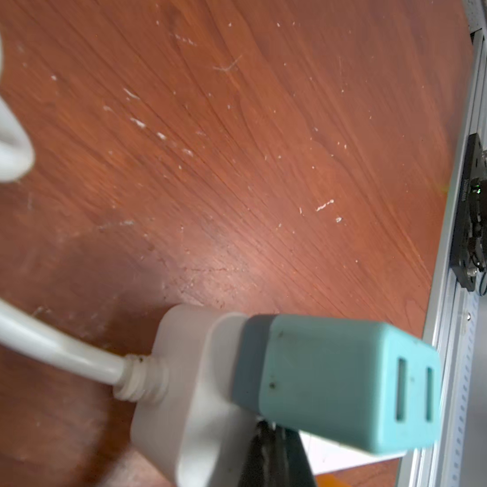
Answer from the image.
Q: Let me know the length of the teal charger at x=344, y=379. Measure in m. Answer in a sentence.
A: End to end, the teal charger at x=344, y=379 spans about 0.056 m.
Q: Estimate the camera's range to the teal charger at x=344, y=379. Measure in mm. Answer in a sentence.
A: From where the picture was taken, the teal charger at x=344, y=379 is about 66 mm away.
